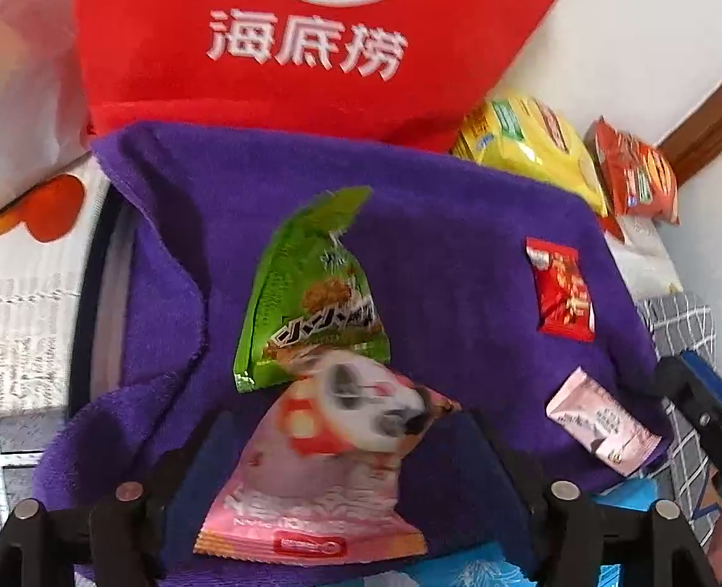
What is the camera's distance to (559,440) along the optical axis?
0.20 metres

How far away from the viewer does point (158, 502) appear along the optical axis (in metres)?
0.06

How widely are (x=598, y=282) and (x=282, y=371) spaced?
24.2 cm

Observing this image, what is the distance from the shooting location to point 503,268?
241 millimetres

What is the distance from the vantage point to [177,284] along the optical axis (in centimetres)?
16.1

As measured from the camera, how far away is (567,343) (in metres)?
0.23

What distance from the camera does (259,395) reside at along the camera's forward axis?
0.16 metres

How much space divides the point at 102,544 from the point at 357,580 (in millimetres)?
127

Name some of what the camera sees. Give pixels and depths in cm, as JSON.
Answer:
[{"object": "green packet", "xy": [316, 292], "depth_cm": 14.4}, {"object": "pale pink packet", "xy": [602, 424], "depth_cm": 18.2}, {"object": "purple cloth", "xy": [448, 267], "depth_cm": 22.7}, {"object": "red candy packet", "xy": [561, 285], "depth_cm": 23.0}, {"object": "pink panda packet", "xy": [335, 461], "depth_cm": 11.7}]

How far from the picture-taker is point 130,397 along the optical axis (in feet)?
0.41

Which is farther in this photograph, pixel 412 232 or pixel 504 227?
pixel 504 227

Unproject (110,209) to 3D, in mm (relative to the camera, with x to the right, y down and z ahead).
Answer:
(-117, -41, 151)

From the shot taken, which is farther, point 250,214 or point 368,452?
point 250,214

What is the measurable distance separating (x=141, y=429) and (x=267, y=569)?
73 millimetres

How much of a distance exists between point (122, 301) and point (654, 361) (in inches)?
12.72

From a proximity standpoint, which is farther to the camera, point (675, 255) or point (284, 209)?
point (675, 255)

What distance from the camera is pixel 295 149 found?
198 mm

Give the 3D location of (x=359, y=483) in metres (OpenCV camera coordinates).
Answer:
(0.000, 0.063, 0.117)
